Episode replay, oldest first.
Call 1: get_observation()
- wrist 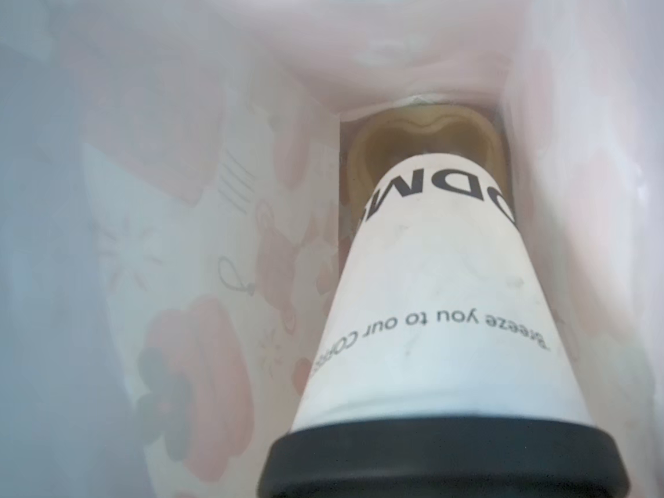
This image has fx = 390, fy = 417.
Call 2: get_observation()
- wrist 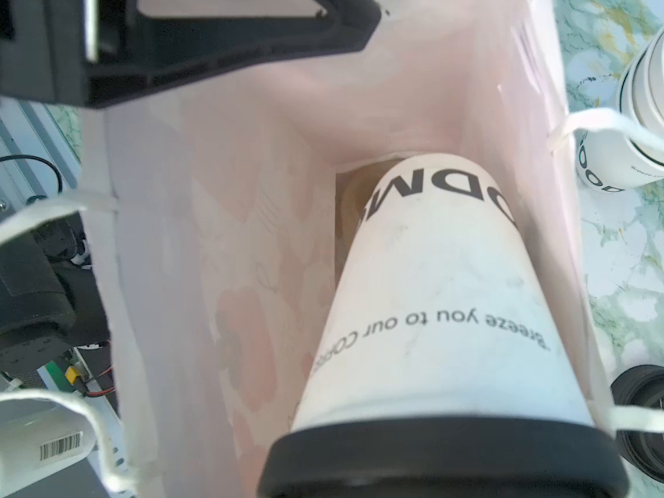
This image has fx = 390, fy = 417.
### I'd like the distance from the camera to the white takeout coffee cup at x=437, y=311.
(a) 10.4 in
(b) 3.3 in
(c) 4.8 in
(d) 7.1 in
b

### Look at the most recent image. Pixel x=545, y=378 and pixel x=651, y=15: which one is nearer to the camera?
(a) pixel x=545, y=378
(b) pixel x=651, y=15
a

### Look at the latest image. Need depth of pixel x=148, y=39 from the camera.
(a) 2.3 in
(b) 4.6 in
b

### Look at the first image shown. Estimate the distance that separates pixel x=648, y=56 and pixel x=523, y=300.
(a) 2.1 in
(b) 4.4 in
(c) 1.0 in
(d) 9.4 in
a

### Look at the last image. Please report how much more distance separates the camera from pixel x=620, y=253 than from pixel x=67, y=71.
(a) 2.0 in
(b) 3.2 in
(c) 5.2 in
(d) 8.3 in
d

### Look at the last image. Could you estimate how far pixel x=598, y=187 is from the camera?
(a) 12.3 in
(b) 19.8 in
a

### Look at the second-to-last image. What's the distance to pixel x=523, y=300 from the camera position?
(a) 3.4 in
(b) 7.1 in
a

